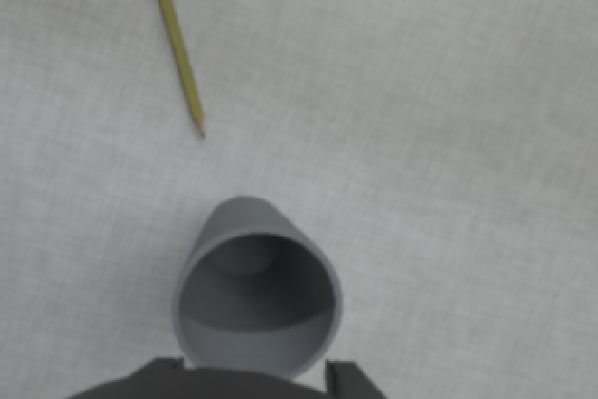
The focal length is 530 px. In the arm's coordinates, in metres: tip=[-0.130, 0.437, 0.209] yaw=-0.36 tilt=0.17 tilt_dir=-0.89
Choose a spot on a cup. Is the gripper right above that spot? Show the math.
Cup: at (255, 293)
Going straight down, the gripper lands at: (232, 206)
Offset right in the picture ≈ 0.011 m
Offset up in the picture ≈ -0.044 m
Picture right, in the arm's axes = (cos(yaw), sin(yaw)) = (cos(-0.36), sin(-0.36)) = (0.936, -0.352)
Picture up, in the arm's axes = (-sin(yaw), cos(yaw)) = (0.352, 0.936)
Move = offset right · picture right + offset up · picture up = 0.011 · (0.936, -0.352) + (-0.044) · (0.352, 0.936) = (-0.005, -0.045) m
Goal = tip + move = (-0.130, 0.437) + (-0.005, -0.045) = (-0.135, 0.392) m
Distance to move = √((-0.005)² + (-0.045)²) = 0.045 m
Lined up (within 0.02 m)? 0.045 ≥ 0.02, so no
